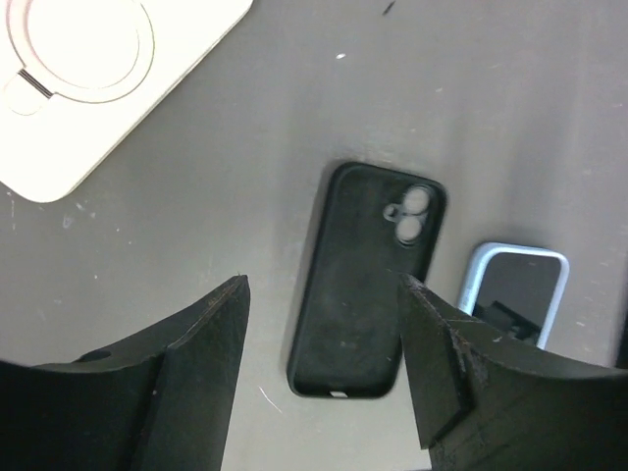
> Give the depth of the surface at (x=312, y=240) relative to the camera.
23.0 cm
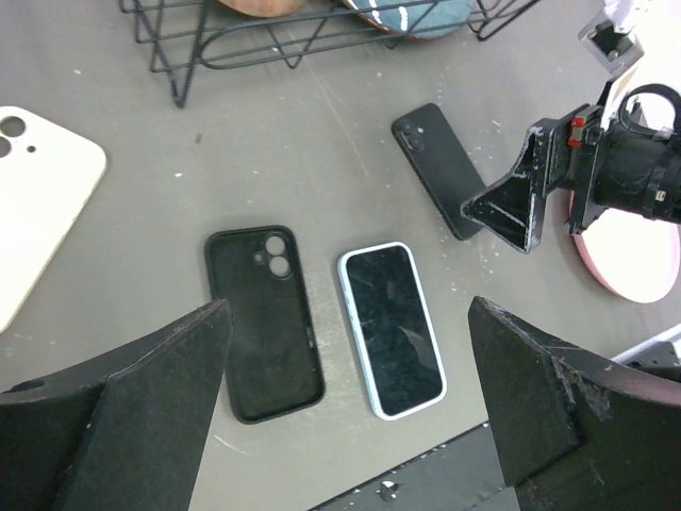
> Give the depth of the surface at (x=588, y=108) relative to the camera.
28.3 cm
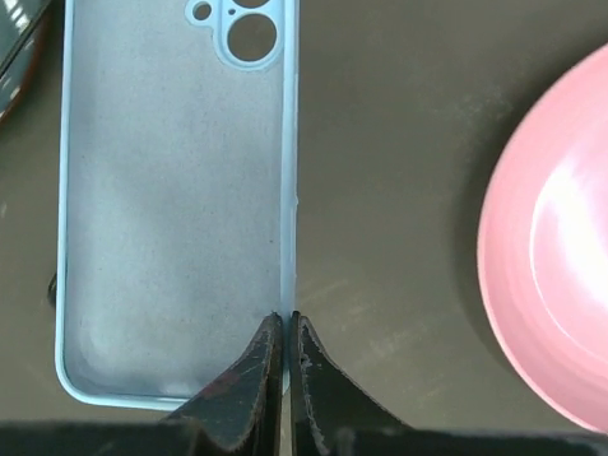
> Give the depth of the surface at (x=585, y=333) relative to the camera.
24.8 cm
